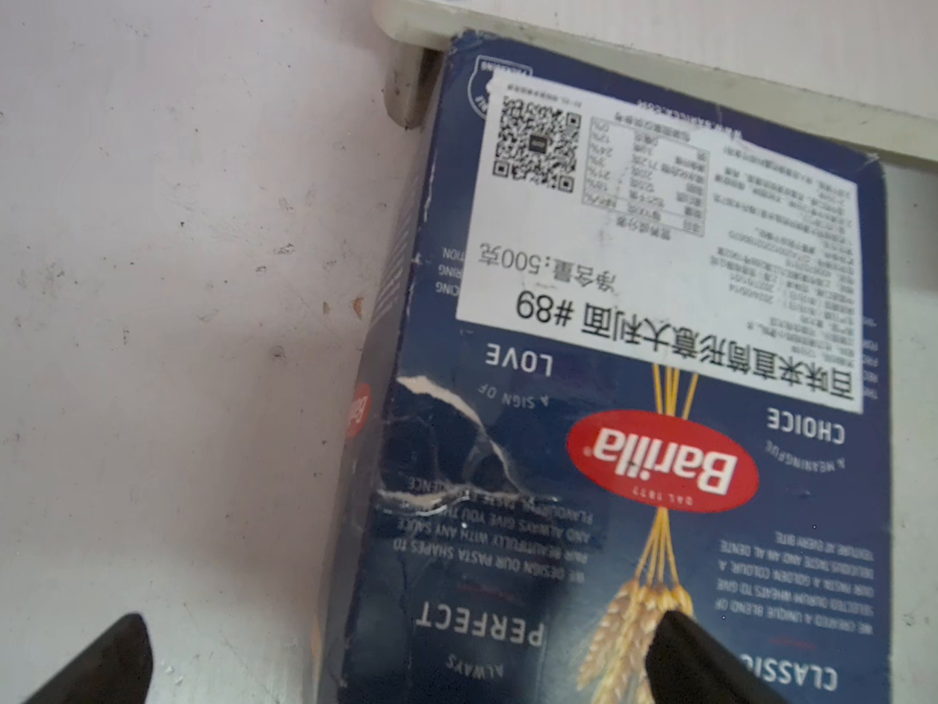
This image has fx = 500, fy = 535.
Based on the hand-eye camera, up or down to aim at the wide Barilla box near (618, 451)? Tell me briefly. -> Direction: up.
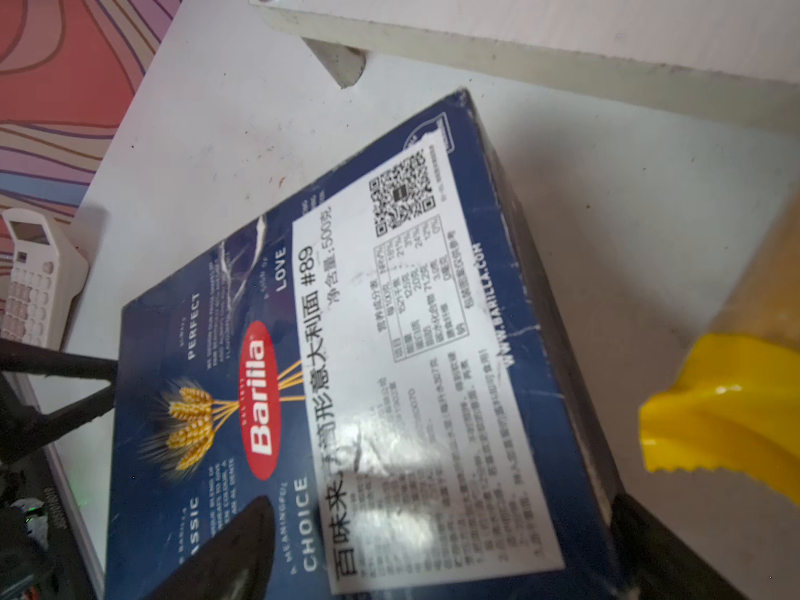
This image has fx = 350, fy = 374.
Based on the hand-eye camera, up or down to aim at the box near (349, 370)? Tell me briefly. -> Direction: up.
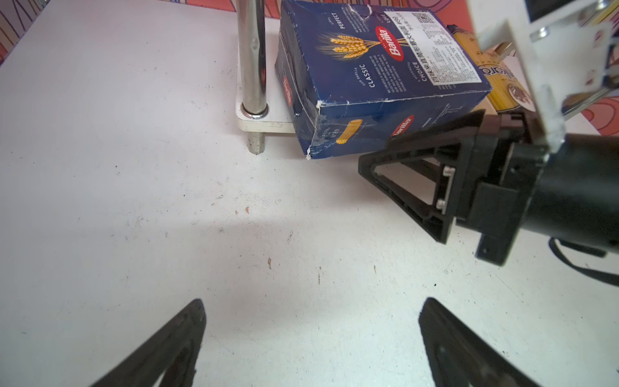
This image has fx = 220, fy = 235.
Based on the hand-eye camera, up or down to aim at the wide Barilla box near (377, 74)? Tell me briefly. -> Direction: up.
